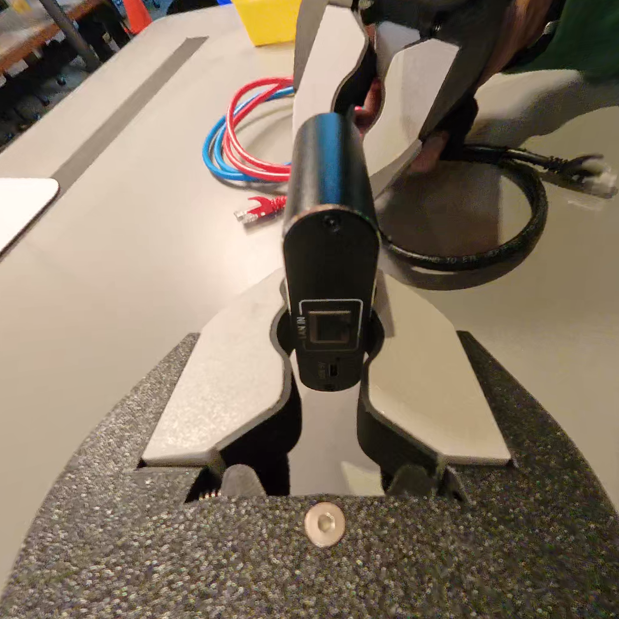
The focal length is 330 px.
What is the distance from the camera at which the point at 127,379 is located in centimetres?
21.4

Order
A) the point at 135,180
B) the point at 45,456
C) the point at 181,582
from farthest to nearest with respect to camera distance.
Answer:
the point at 135,180
the point at 45,456
the point at 181,582

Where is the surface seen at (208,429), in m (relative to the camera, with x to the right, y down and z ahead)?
(-0.020, 0.024, 0.070)

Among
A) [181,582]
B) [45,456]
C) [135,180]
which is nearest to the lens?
[181,582]

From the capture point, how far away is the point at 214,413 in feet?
0.238

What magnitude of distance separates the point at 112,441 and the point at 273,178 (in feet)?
0.749

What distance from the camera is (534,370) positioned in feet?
0.503

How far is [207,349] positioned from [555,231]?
20.5 cm

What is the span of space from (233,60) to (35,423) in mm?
466

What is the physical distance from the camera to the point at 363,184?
7.3 centimetres

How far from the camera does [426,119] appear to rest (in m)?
0.147

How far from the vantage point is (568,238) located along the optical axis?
0.181 metres

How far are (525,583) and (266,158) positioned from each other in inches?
12.52

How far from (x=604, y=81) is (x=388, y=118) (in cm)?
22.7

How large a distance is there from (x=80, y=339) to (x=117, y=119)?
1.082 feet

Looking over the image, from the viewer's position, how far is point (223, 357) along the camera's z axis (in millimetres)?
87

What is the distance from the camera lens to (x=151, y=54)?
53.0 centimetres

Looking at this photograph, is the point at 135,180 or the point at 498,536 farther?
the point at 135,180

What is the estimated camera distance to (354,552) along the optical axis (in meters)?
0.048

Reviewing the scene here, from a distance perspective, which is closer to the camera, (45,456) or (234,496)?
(234,496)

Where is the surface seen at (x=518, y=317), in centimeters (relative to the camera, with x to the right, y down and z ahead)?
(11.0, 0.4, 16.7)

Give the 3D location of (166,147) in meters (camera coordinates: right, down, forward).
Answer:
(-0.151, -0.173, 0.357)
